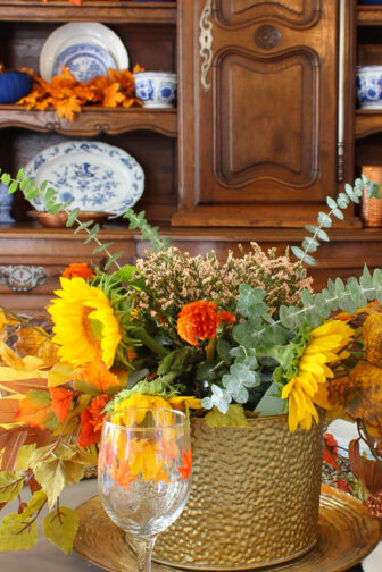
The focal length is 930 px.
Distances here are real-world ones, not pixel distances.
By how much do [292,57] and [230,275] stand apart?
6.56 ft

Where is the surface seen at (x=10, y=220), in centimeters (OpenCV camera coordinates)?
(-55, -20, 291)

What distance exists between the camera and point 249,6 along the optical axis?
2664mm

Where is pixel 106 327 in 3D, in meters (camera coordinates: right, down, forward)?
(-0.07, 0.03, 0.75)

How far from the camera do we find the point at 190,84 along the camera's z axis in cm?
270

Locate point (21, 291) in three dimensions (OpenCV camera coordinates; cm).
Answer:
(-48, 2, 266)

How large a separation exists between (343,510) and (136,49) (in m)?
2.37

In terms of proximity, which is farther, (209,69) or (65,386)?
(209,69)

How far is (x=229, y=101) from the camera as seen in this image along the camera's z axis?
8.89ft

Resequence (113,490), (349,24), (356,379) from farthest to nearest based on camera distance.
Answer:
(349,24) → (356,379) → (113,490)

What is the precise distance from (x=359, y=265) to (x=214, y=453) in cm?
189

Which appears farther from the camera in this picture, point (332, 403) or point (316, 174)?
point (316, 174)

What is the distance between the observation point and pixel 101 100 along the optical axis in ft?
9.41

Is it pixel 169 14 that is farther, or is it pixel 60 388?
pixel 169 14

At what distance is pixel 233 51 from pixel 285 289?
6.53 ft

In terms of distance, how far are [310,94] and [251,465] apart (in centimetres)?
207

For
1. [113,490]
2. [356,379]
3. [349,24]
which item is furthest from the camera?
[349,24]

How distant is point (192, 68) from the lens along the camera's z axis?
2.69m

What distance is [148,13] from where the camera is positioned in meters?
2.74

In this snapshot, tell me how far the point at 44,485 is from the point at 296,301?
0.27 meters

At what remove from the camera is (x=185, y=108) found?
8.89ft

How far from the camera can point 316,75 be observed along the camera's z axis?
106 inches

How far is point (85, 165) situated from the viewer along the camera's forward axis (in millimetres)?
2981
